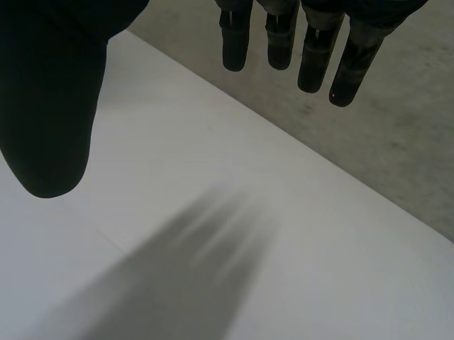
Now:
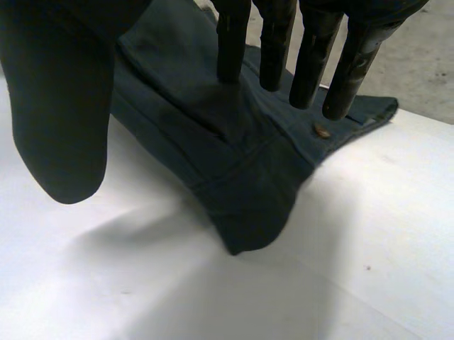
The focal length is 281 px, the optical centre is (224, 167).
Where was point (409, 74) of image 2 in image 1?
[287, 101]
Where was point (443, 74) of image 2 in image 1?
[308, 107]
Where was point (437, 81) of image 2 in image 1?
[303, 111]
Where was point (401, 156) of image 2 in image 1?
[236, 170]
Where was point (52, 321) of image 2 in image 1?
out of view
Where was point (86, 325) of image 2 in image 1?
out of view
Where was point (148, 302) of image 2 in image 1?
out of view
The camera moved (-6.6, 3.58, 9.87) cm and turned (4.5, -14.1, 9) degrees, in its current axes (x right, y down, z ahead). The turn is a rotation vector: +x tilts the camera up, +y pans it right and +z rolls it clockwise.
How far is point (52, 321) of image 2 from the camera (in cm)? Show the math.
Same point in image 1: out of view, so can't triangulate
Estimated depth ≈ 9.8 cm
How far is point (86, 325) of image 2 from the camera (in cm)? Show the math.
Same point in image 1: out of view, so can't triangulate
Estimated depth ≈ 9.9 cm
